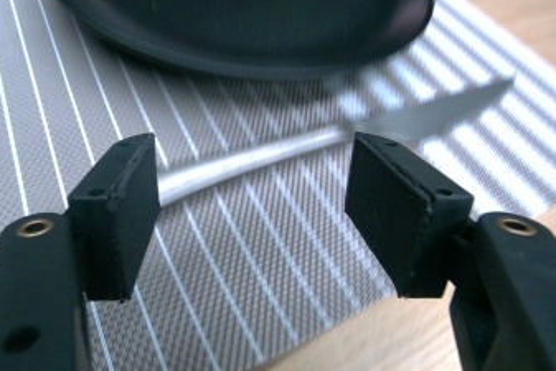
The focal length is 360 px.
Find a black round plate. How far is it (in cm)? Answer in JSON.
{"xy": [251, 27], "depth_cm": 19.1}
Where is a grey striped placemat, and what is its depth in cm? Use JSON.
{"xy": [259, 271], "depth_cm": 12.2}
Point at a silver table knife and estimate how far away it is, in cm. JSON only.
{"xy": [408, 124], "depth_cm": 16.6}
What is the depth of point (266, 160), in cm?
14.4
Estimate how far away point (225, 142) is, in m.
0.150
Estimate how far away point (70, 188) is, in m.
0.129
